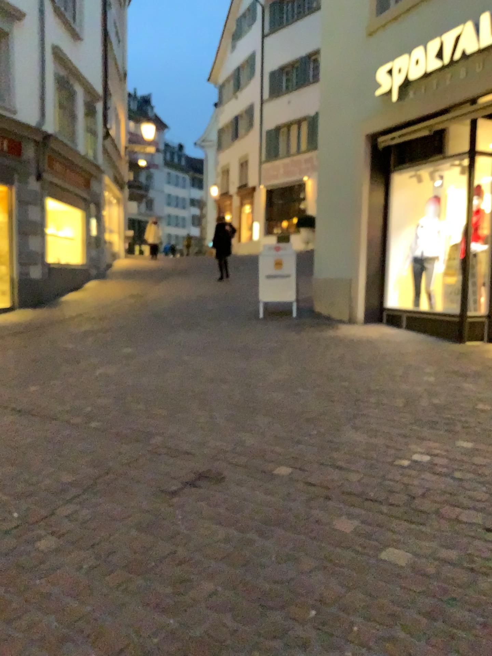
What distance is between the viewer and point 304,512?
243 centimetres

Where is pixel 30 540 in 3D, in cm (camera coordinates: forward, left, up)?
(239, 93, -95)

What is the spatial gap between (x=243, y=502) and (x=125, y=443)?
1134mm

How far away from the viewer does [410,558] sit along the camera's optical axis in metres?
2.05

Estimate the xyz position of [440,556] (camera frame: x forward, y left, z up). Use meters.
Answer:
(2.05, -0.73, -0.87)

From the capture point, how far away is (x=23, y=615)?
192 centimetres

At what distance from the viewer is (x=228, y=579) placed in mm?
2004

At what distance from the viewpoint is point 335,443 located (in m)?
3.19

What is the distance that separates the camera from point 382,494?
8.37 ft

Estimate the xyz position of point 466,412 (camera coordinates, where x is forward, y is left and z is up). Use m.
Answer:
(3.61, -1.45, -0.60)

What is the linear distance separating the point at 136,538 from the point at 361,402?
82.1 inches

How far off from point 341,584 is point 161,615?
2.04 ft

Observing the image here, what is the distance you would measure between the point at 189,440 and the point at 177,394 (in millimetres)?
1015

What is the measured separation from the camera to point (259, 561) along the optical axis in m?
2.09

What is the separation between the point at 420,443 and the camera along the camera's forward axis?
3127 millimetres

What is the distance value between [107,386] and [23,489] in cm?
182

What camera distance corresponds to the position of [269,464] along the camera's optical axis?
2.97 m
